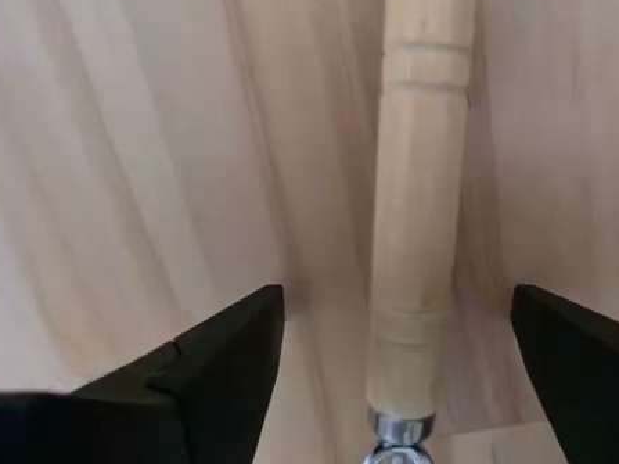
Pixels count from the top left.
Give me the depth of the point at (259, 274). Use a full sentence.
The depth of the point at (259, 274) is 11.2 centimetres.

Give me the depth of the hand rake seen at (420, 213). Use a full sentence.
The depth of the hand rake seen at (420, 213) is 8.7 centimetres.

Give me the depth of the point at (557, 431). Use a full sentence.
The depth of the point at (557, 431) is 8.3 centimetres.

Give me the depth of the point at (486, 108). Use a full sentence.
The depth of the point at (486, 108) is 9.3 centimetres.

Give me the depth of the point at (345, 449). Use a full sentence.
The depth of the point at (345, 449) is 12.4 centimetres.

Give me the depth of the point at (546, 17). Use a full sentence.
The depth of the point at (546, 17) is 8.7 centimetres.

